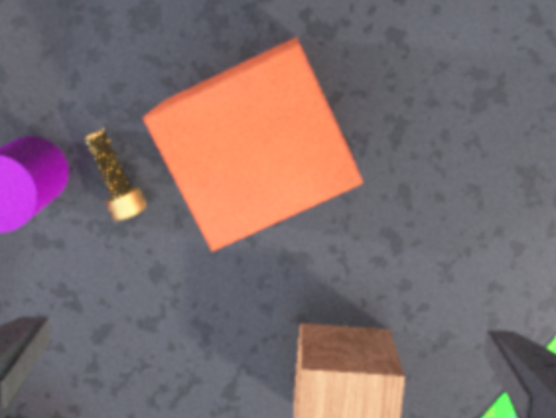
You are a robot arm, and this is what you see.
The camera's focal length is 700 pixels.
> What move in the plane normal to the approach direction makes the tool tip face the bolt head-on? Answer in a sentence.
Go 5.4 cm to the left and 0.6 cm up.
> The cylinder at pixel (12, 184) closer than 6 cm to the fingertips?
no
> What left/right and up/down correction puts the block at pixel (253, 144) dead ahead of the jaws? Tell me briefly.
Roughly 0.5 cm to the left and 2.5 cm up.
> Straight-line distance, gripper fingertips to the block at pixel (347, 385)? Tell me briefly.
About 9.6 cm.
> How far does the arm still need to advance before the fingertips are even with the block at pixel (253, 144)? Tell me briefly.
Roughly 6.9 cm ahead of the tips.
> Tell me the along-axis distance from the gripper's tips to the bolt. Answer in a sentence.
I'd say 10.0 cm.
